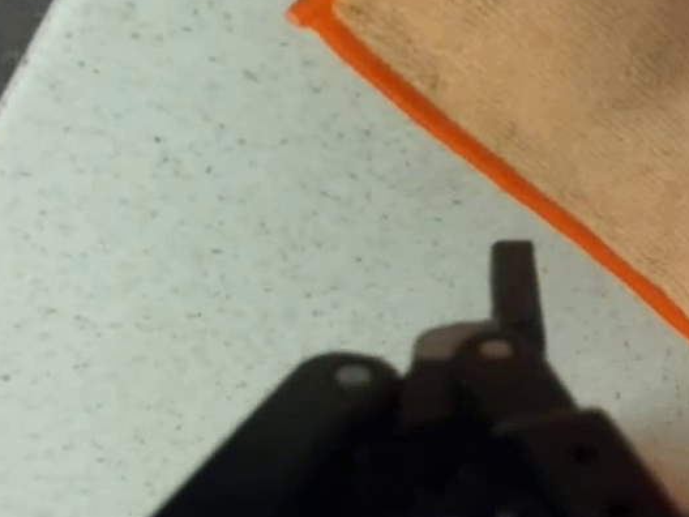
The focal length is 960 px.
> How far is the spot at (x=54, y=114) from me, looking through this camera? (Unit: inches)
9.8 inches.
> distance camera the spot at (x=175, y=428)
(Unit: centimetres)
31.6 centimetres.
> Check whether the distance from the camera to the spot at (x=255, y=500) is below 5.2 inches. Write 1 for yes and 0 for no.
1
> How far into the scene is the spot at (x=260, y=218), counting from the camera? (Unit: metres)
0.263 metres.
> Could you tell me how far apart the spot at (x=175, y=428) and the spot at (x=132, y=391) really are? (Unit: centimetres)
2.0 centimetres.
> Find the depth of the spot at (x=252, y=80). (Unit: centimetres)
23.8 centimetres.
